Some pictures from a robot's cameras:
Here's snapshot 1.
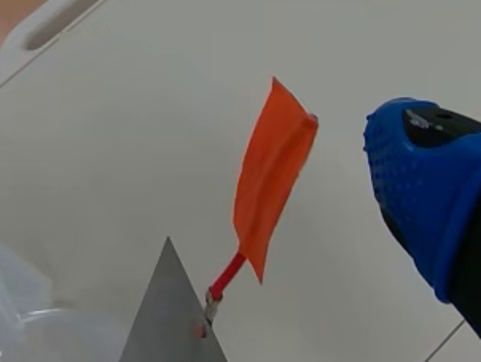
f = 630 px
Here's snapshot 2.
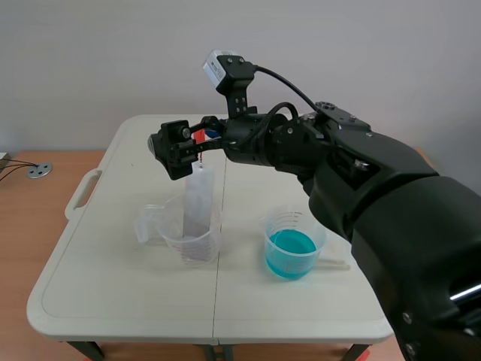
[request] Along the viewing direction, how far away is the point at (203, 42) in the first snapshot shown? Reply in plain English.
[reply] Measured from the camera, the point at (203, 42) in the first snapshot shown is 333 mm away.
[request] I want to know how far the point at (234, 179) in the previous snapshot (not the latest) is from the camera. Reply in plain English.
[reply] The distance from the camera to the point at (234, 179) in the previous snapshot (not the latest) is 296 mm.
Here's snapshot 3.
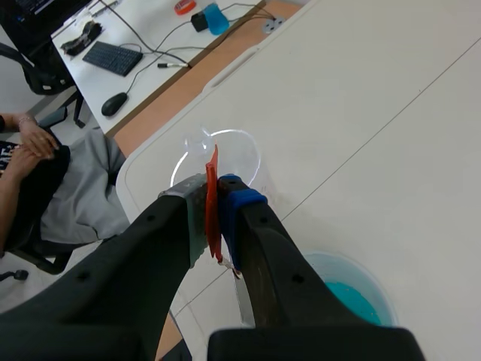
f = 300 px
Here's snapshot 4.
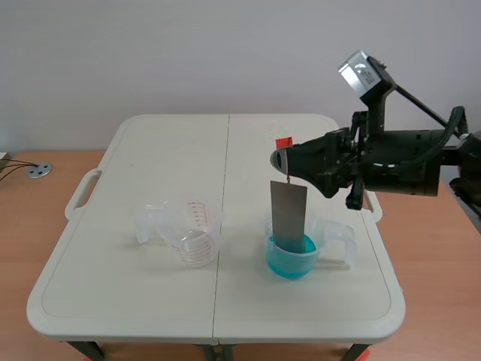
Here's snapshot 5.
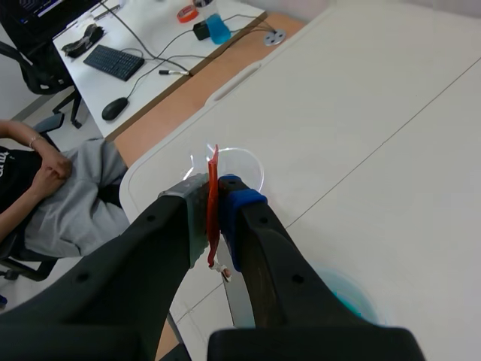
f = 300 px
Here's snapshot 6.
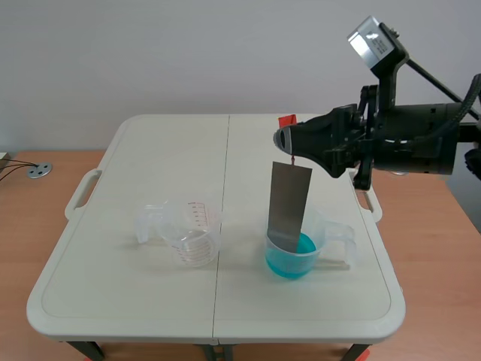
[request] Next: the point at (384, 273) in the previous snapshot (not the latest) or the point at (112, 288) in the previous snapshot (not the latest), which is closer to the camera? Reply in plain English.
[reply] In the depth comparison of the point at (384, 273) in the previous snapshot (not the latest) and the point at (112, 288) in the previous snapshot (not the latest), the closer one is the point at (112, 288) in the previous snapshot (not the latest).
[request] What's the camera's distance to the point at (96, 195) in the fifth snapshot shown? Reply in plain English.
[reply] From the lens, the point at (96, 195) in the fifth snapshot shown is about 1133 mm away.
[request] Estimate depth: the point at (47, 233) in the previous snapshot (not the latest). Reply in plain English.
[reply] The camera is separated from the point at (47, 233) in the previous snapshot (not the latest) by 1036 mm.
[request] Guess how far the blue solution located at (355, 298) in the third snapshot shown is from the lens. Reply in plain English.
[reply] The range from the camera to the blue solution located at (355, 298) in the third snapshot shown is 230 mm.
